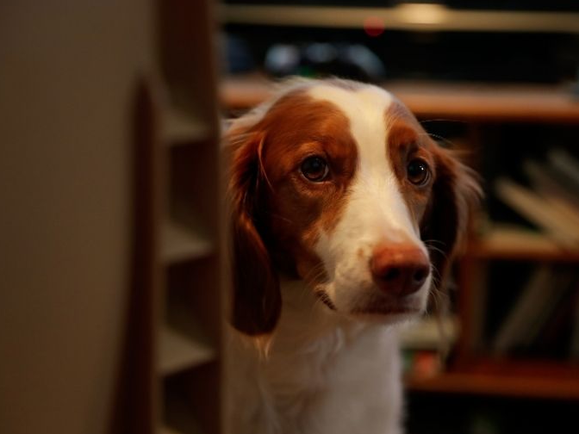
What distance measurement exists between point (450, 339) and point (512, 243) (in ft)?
0.80

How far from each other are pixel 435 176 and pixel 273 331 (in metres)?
0.19

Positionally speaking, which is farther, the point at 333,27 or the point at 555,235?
the point at 555,235

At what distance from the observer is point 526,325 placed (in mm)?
1705

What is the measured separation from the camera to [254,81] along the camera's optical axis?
119cm

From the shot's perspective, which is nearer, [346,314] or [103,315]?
[103,315]

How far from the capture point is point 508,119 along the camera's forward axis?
4.73 feet

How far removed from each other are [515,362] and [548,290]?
0.57 ft

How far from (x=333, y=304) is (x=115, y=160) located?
0.21 meters

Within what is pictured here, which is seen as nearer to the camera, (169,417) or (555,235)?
(169,417)

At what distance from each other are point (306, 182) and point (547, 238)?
114 centimetres

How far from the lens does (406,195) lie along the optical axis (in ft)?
1.93

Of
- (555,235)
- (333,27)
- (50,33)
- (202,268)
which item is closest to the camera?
(50,33)

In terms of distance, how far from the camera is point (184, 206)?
1.72 feet

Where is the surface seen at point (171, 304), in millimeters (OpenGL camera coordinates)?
(-79, -59, -538)

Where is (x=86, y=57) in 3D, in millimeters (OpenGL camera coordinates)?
(-116, 91, -456)

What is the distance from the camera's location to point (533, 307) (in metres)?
1.70

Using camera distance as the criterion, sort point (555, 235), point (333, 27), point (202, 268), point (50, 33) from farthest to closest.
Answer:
point (555, 235) → point (333, 27) → point (202, 268) → point (50, 33)

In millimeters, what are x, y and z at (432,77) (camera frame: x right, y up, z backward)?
(244, 239, -1356)

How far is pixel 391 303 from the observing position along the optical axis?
0.56m

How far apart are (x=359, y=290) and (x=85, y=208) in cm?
20

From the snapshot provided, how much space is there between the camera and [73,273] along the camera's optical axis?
1.59 feet

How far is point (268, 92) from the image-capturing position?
0.72 metres
